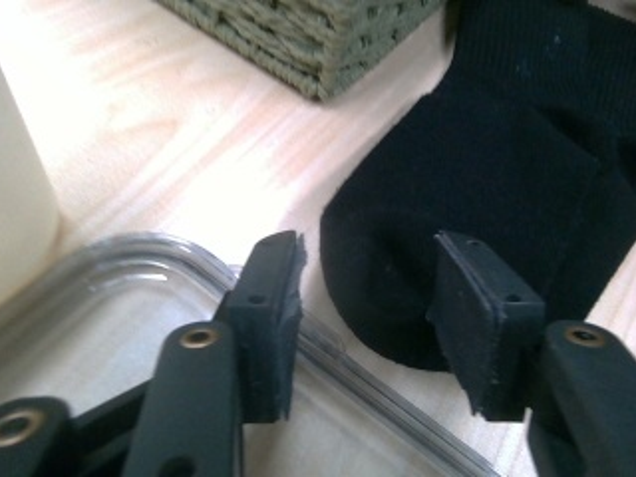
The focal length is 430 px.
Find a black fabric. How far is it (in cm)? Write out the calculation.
Location: (525, 159)
Opposite edges: (403, 118), (617, 263)
Size in pixels = sqrt((617 - 403)^2 + (263 - 118)^2) = 258 px
Real size ≈ 10.2 cm
Distance from the camera = focal length * real size / size in pixels = 430 * 10.2 / 258 = 17.0 cm
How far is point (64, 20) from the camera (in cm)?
17.4
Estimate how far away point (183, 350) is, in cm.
6.5
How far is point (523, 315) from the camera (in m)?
0.068
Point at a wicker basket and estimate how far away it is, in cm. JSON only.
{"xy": [315, 40], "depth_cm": 15.9}
